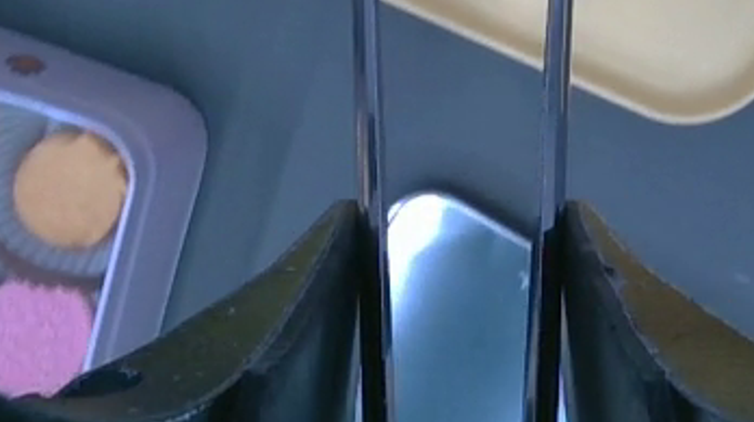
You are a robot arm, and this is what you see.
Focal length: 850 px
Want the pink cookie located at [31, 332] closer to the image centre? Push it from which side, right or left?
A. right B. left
B

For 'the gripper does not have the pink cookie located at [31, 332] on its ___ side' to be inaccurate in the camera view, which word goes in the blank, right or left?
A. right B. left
B

